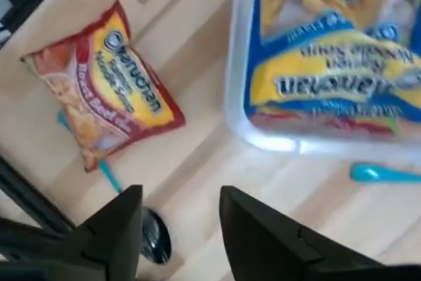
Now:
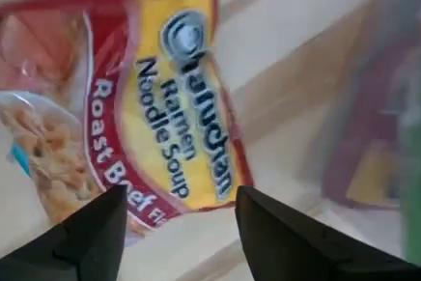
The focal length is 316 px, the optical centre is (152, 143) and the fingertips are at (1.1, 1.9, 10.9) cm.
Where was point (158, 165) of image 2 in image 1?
[114, 97]
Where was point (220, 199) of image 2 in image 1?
[155, 114]
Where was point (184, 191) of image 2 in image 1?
[132, 110]
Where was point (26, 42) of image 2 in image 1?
[51, 56]
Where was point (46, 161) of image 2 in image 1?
[64, 97]
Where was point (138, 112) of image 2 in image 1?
[99, 75]
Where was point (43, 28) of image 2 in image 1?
[57, 51]
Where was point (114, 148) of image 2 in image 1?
[92, 92]
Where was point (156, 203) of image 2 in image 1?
[118, 115]
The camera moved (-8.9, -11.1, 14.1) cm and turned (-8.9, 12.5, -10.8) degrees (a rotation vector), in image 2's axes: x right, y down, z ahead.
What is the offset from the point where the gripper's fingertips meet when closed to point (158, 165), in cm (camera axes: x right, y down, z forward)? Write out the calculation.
Same point in image 1: (114, 97)
Lens distortion: small
With the camera's turn undone = (114, 97) rotated by (8.9, -12.5, 10.8) degrees = (54, 28)
Parallax in y = 28 - 165 = -137 px
Pixels from centre = 28 - 143 = -115 px
Depth = (focal length · move down - pixels from centre · move ahead) / parallax = (316 · (-11.1) - (-115) · 14.1) / (-137) = (-3507.6 - (-1621.5)) / (-137) = -1886.1 / (-137) = 13.8 cm
Right of the camera = (x - centre x) · depth / focal length = (158 - 152) · 13.8 / 316 = 0.3 cm
Down from the camera = (y - centre y) · depth / focal length = (165 - 143) · 13.8 / 316 = 1.0 cm
Offset = (right, down, depth) - fingertips = (0.3, 1.0, 13.8) - (1.1, 1.9, 10.9) = (-0.8, -0.9, 2.9) cm
Would closing now pinch that exact spot? no
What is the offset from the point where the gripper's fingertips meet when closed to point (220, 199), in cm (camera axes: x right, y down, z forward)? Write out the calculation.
Same point in image 1: (155, 114)
Lens distortion: small
With the camera's turn undone = (155, 114) rotated by (8.9, -12.5, 10.8) degrees = (95, 57)
Parallax in y = 57 - 199 = -142 px
Pixels from centre = 57 - 143 = -86 px
Depth = (focal length · move down - pixels from centre · move ahead) / parallax = (316 · (-11.1) - (-86) · 14.1) / (-142) = (-3507.6 - (-1212.6)) / (-142) = -2295 / (-142) = 16.2 cm
Right of the camera = (x - centre x) · depth / focal length = (220 - 152) · 16.2 / 316 = 3.5 cm
Down from the camera = (y - centre y) · depth / focal length = (199 - 143) · 16.2 / 316 = 2.9 cm
Offset = (right, down, depth) - fingertips = (3.5, 2.9, 16.2) - (1.1, 1.9, 10.9) = (2.4, 1.0, 5.3) cm
Would closing now pinch that exact spot? no
